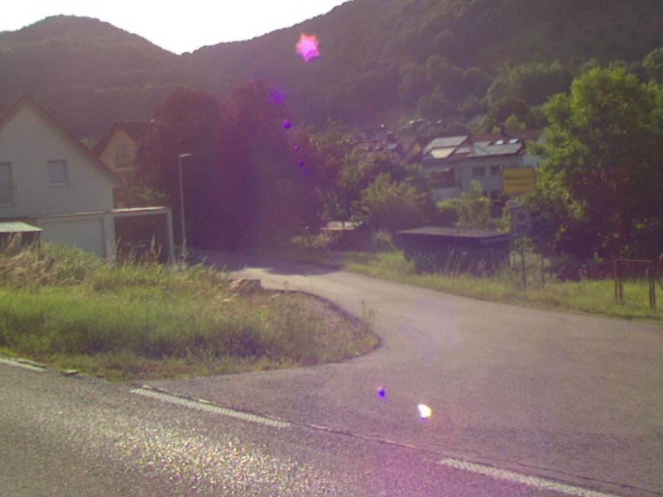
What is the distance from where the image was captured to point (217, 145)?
46978 millimetres

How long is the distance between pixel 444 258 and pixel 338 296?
27.3ft

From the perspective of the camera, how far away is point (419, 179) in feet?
211

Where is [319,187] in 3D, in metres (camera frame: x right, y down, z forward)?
(-0.77, -3.58, 49.05)

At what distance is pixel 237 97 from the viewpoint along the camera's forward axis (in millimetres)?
48719

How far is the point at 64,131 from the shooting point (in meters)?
41.7

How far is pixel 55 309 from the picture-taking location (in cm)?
1003

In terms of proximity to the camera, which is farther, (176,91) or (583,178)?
(176,91)

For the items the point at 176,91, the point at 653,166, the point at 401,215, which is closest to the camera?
the point at 653,166

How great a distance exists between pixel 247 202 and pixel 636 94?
21.5 m

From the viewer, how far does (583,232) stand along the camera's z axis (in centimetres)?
3426

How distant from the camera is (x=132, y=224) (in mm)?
37933

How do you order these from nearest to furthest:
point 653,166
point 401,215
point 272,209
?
point 653,166, point 272,209, point 401,215

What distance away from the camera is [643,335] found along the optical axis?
11.4m

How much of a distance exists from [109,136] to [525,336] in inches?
2860

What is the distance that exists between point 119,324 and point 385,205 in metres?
45.0

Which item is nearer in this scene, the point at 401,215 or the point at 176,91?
the point at 176,91

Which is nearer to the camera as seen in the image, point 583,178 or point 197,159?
point 583,178

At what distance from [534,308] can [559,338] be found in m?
5.45

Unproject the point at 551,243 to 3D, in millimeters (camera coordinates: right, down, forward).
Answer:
(9752, -250, 36939)

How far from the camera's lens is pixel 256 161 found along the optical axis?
45.4m

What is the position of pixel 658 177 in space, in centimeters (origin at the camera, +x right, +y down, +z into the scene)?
(1301, -277, 3316)

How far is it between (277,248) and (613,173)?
18.3 m
